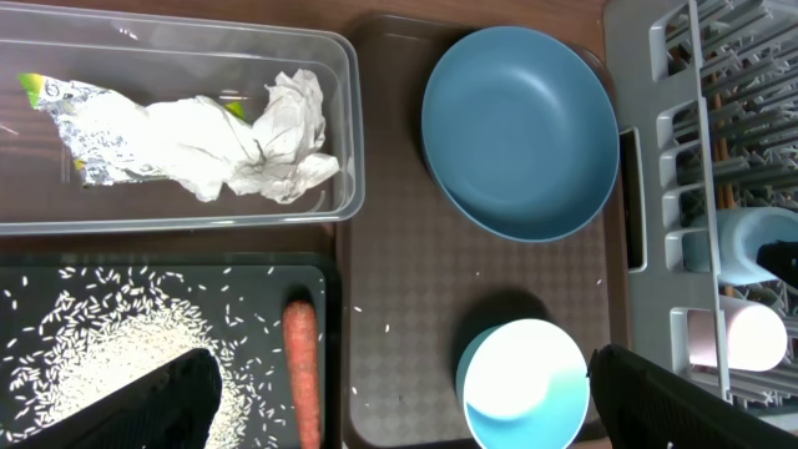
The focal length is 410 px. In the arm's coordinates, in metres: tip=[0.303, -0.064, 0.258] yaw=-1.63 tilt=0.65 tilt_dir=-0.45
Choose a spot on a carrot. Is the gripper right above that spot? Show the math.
Carrot: at (297, 316)
Spot straight below the gripper: (314, 306)
Offset right in the image ≈ -0.015 m
Offset up in the image ≈ -0.007 m
Image right, in the arm's axes = (cos(yaw), sin(yaw)) = (cos(-1.63), sin(-1.63)) = (-0.059, -0.998)
Image up, in the arm's axes = (-sin(yaw), cos(yaw)) = (0.998, -0.059)
Move = offset right · image right + offset up · image up = -0.015 · (-0.059, -0.998) + (-0.007) · (0.998, -0.059) = (-0.006, 0.015) m
Goal = tip + move = (0.303, -0.064) + (-0.006, 0.015) = (0.297, -0.049) m
Distance to move = √((-0.006)² + 0.015²) = 0.016 m
Lined up (within 0.02 m)? 0.016 < 0.02, so yes
